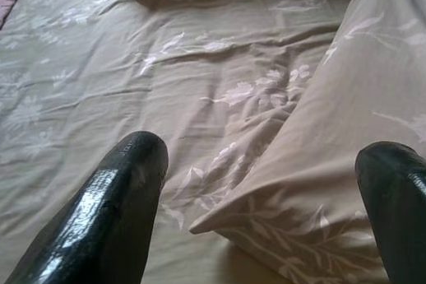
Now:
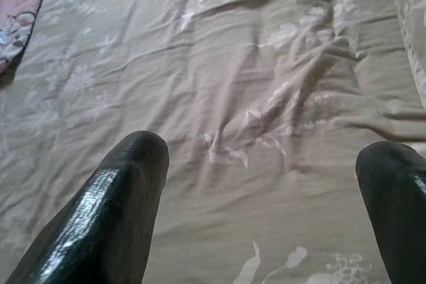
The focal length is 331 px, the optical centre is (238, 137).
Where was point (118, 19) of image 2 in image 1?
[78, 53]
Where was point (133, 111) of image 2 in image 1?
[75, 153]
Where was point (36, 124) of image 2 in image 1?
out of view
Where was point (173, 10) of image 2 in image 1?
[135, 52]
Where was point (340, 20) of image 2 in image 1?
[294, 86]
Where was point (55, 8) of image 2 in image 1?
[16, 33]
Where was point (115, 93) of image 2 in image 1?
[60, 131]
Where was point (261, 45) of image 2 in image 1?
[216, 100]
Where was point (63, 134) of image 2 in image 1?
out of view
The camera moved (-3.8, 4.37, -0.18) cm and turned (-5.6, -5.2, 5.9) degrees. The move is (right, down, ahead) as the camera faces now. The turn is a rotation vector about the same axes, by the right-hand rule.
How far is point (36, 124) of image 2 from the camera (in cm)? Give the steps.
In image 1: out of view, so can't triangulate
Depth by eye ≈ 64.2 cm
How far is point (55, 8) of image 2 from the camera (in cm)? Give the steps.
In image 1: (16, 33)
Lens distortion: small
Corrected for the turn = (16, 33) rotated by (5.6, 5.2, -5.9) degrees = (40, 25)
Parallax in y = 25 - 8 = 17 px
Pixels from centre = 25 - 137 = -112 px
Depth = (focal length · move down - pixels from centre · move ahead) / parallax = (331 · 4.37 - (-112) · (-0.18)) / 17 = (1446.47 - 20.16) / 17 = 1426.31 / 17 = 83.9 cm
